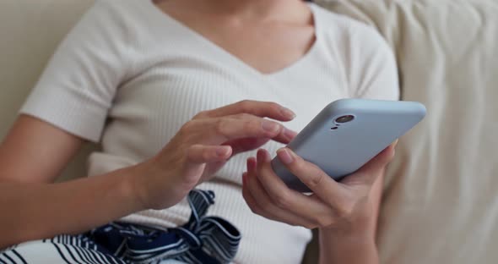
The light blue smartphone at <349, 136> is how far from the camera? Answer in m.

0.738

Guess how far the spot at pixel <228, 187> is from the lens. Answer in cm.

98.0

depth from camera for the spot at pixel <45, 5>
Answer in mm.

1106

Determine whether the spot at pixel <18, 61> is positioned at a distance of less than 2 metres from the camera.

yep

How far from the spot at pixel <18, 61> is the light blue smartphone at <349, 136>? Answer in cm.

53.5

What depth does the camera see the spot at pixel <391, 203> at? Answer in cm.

104.1

